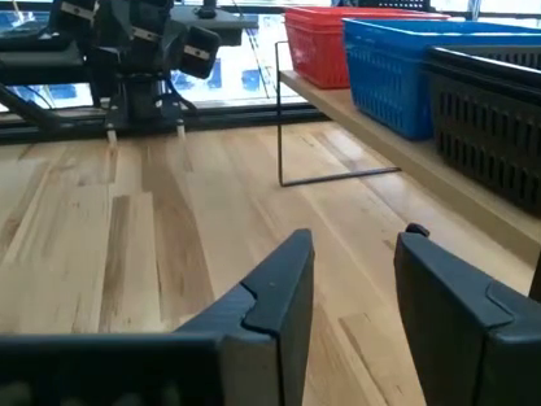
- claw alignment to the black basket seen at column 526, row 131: right: 8 cm, then up: 1 cm
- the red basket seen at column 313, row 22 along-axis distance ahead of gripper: 34 cm
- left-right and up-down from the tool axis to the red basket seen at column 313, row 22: left: 1 cm, then up: 5 cm
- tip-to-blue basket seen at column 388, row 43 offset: right: 4 cm, then up: 4 cm, then forward: 20 cm
